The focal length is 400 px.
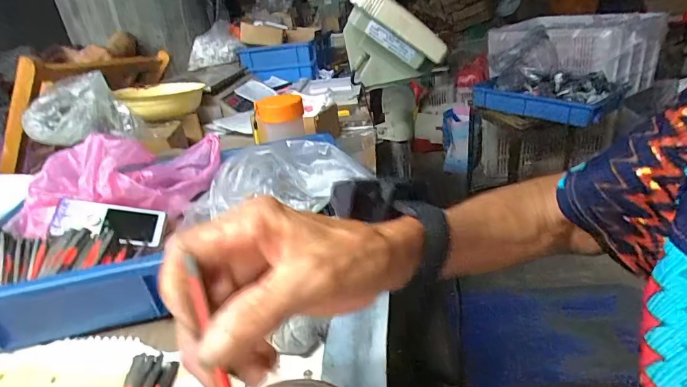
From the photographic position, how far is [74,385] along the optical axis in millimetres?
342

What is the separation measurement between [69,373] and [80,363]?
11 millimetres

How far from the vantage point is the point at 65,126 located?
66.8 cm

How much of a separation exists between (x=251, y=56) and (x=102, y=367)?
123.7cm

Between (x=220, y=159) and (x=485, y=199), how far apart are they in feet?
1.325

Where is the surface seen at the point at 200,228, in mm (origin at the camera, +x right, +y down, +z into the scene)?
(-66, 16, 185)

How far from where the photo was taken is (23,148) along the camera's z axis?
0.870 meters

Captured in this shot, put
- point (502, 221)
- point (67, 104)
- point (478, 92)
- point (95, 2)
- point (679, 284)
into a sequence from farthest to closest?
point (478, 92), point (95, 2), point (67, 104), point (502, 221), point (679, 284)

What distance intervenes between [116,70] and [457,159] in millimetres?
1480

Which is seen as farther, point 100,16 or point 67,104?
point 100,16

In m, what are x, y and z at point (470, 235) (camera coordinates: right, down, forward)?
(0.087, 0.029, 0.273)

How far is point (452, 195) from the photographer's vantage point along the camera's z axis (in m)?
1.882

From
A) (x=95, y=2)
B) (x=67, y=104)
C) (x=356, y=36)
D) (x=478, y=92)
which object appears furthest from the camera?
(x=478, y=92)

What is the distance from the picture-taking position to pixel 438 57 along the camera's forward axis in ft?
1.880

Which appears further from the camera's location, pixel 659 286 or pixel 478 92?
pixel 478 92

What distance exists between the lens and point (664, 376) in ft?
0.670

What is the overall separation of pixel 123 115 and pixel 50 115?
0.361ft

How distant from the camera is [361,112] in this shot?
1.033m

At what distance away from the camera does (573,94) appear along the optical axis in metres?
1.228

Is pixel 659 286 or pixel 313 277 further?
pixel 659 286

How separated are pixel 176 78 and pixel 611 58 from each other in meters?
1.608

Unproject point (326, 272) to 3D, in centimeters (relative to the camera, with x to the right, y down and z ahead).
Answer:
(-0.8, 3.4, 17.5)

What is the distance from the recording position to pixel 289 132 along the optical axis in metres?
0.647
